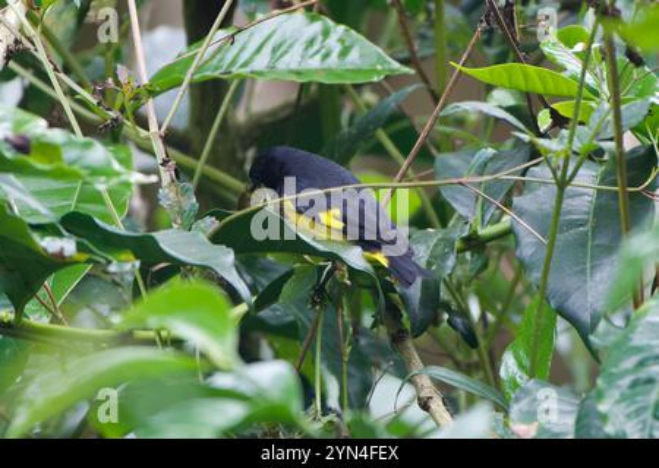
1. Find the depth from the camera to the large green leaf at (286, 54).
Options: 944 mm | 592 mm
944 mm
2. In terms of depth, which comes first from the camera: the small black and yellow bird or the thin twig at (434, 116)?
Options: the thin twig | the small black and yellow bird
the thin twig
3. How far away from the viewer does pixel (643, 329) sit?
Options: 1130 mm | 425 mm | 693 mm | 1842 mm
693 mm
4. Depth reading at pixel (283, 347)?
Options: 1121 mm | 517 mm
1121 mm
